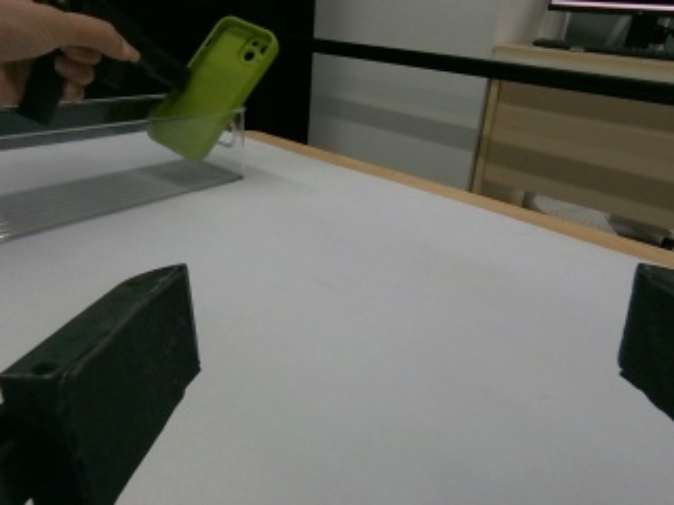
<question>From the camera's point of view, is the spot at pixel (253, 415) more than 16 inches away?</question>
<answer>No.</answer>
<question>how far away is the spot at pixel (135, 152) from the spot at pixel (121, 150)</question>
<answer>0.5 inches.</answer>
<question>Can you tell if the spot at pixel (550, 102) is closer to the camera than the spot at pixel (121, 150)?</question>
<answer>No.</answer>
